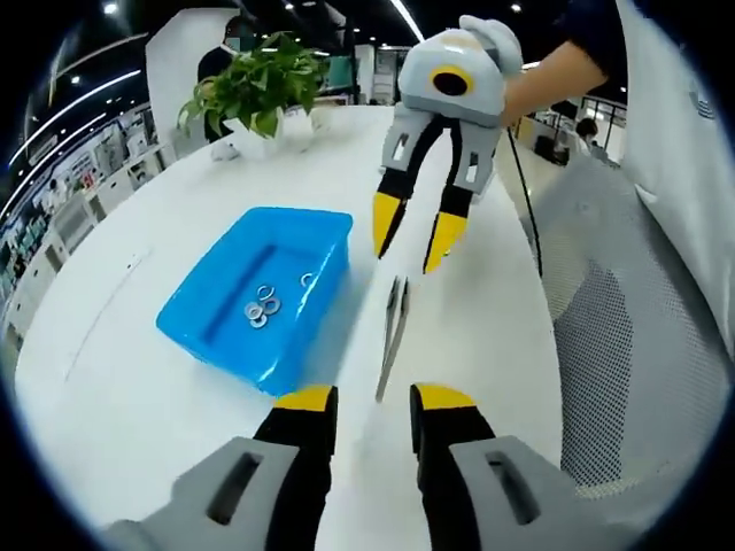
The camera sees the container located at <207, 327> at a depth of 182 millimeters.
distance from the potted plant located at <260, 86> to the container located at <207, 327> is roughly 461 millimeters
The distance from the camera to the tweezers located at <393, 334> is 196 millimeters.
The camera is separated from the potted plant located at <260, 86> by 336 millimeters.
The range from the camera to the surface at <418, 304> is 219 millimeters.
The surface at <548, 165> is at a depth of 3309 millimeters.
